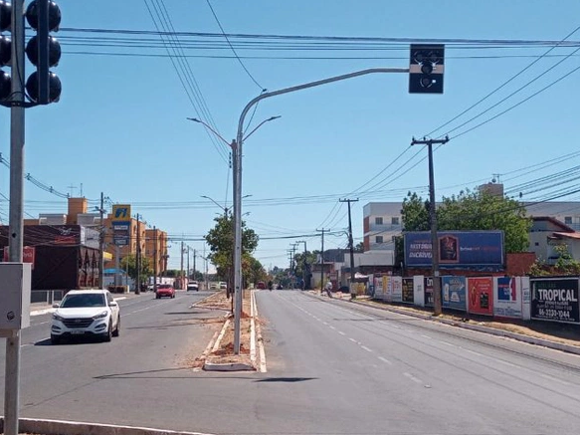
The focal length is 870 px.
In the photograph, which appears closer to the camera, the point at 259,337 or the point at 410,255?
the point at 259,337

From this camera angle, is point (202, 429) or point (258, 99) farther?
point (258, 99)

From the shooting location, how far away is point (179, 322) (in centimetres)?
4167

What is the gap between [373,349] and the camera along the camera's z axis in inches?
1049

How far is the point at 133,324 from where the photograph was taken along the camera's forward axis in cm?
4067

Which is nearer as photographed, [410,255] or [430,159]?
[430,159]

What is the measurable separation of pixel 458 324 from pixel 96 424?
1314 inches

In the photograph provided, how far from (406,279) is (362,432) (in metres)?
62.6

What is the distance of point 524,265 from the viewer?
252 feet

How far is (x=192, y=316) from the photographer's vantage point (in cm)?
4793

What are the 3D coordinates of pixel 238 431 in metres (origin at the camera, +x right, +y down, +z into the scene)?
(-0.70, 2.89, 11.86)

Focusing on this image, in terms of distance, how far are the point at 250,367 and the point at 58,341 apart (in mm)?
11545

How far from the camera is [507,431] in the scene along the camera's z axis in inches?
467

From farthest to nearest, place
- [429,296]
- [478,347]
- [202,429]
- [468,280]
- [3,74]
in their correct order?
[429,296]
[468,280]
[478,347]
[202,429]
[3,74]

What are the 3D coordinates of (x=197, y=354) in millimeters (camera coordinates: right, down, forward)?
(-2583, 3827, 24445)

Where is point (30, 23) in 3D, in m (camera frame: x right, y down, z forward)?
(-2.14, -1.60, 7.13)

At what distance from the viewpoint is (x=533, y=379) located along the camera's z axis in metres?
18.8

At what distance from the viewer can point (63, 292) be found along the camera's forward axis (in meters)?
75.9

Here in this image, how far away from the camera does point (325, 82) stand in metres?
20.1

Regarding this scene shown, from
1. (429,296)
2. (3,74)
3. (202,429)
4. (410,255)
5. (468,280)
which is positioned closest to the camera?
(3,74)

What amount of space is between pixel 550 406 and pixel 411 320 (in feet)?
114

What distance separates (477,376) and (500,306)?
25617 millimetres

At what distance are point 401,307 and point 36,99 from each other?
200 feet
